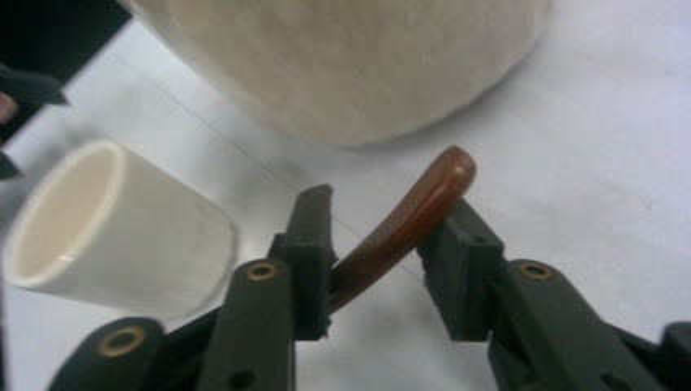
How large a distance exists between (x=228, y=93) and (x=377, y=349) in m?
0.12

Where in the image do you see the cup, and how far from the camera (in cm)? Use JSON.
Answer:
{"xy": [114, 233], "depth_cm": 12.5}

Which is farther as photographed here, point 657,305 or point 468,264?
point 657,305

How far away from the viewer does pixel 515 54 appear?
0.13 m

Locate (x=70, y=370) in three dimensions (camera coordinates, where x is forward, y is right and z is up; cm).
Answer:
(5.0, -3.9, -2.5)

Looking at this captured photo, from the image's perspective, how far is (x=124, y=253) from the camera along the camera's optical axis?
13.0cm

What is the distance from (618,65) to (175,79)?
0.30 metres

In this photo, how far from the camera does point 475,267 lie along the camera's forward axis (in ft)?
0.24

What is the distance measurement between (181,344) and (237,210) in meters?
0.14

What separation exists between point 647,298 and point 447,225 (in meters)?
0.07

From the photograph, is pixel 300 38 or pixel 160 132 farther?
pixel 160 132

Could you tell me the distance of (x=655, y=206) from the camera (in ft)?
0.36

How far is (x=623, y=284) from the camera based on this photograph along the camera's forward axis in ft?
0.34

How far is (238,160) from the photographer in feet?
0.70

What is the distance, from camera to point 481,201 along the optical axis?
0.13 meters

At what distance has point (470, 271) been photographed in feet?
0.24

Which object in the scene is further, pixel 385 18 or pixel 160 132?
pixel 160 132

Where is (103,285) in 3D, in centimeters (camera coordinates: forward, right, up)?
(13.3, -9.1, -3.4)
